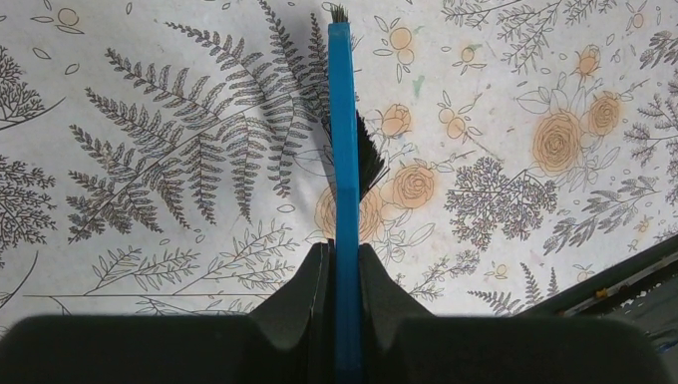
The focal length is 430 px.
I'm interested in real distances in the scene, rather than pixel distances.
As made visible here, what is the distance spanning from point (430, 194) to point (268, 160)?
98mm

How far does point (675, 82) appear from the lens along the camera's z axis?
0.971 feet

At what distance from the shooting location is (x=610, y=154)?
0.954 ft

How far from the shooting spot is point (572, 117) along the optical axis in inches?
10.82

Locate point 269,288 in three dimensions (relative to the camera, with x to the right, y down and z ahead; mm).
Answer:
(-38, 53, 237)

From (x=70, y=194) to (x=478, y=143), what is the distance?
21.8 centimetres

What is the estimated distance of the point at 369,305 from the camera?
0.290 feet

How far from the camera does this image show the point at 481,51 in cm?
24.7

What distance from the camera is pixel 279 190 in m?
0.228

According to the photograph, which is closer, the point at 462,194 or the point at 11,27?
the point at 11,27

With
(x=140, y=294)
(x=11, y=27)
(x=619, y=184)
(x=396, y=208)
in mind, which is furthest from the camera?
(x=619, y=184)

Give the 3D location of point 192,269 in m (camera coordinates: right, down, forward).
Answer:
(-0.075, 0.040, 0.222)

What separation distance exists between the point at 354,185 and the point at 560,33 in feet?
0.663

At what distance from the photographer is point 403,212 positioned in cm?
25.2

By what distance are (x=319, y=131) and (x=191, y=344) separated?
19.9cm

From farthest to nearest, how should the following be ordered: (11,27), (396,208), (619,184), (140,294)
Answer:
1. (619,184)
2. (396,208)
3. (140,294)
4. (11,27)

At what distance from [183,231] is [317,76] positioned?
0.104 metres

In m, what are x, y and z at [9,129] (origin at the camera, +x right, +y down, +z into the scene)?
(-0.142, -0.027, 0.188)

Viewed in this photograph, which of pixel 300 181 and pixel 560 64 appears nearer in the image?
pixel 300 181

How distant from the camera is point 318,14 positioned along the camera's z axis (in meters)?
0.216

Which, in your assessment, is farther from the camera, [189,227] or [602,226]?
[602,226]

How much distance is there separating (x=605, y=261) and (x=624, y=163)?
74mm

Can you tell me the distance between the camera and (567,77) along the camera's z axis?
0.268m
